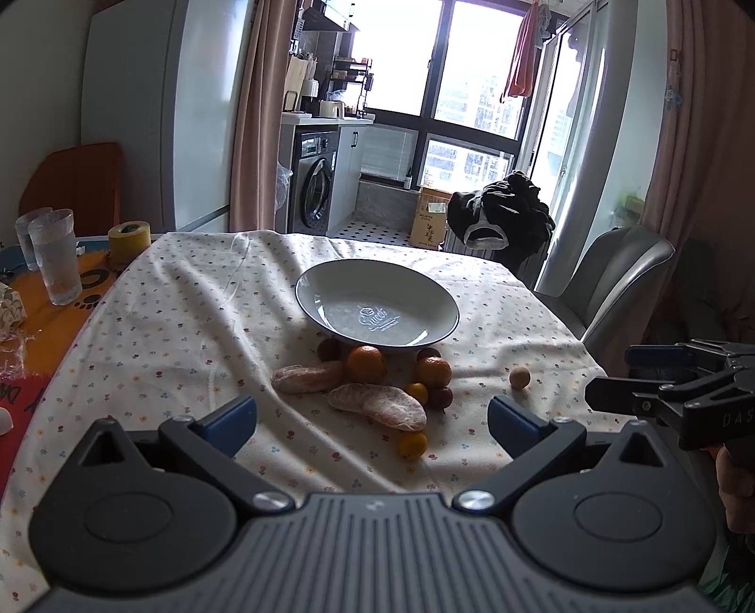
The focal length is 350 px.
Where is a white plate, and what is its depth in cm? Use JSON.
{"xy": [383, 305], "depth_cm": 47.7}
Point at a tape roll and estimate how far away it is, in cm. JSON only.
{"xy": [130, 239], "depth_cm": 46.3}
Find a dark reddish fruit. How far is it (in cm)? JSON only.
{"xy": [329, 350], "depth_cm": 37.0}
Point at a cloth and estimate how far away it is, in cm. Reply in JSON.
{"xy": [515, 216], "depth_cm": 123.3}
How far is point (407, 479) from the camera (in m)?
0.268
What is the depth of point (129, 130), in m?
0.795
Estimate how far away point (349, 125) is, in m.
2.167
